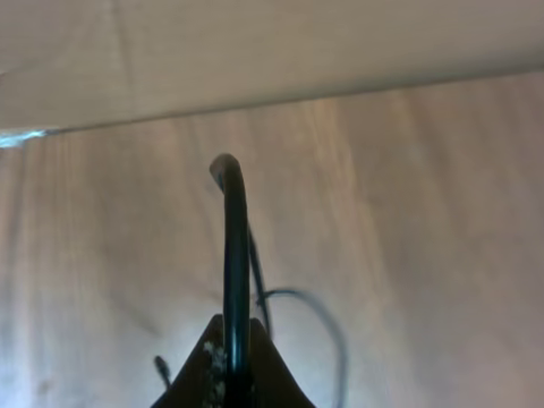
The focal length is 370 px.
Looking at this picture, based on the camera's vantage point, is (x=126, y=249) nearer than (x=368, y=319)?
Yes

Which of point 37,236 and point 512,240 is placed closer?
point 37,236

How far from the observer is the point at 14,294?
12.45 inches

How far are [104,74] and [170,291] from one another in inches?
8.11

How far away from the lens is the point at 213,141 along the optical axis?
1.300ft

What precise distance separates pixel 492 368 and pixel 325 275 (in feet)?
0.677

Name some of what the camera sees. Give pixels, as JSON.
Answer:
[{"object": "loose cable", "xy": [235, 249]}]

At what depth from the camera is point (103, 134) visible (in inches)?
14.58

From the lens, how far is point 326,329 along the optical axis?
0.377 metres

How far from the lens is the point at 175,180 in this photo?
37.6 centimetres

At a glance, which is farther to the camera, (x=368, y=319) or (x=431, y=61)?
(x=431, y=61)

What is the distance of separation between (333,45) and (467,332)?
333mm

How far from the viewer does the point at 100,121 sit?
0.368 meters

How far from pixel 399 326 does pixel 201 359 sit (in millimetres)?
373

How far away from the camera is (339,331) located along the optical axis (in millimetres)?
380

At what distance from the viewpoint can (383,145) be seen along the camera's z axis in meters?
0.445

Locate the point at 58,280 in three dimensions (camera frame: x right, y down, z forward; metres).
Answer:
(-0.200, 0.072, 0.328)

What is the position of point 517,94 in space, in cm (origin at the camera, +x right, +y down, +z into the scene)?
(32.4, -14.5, 51.3)
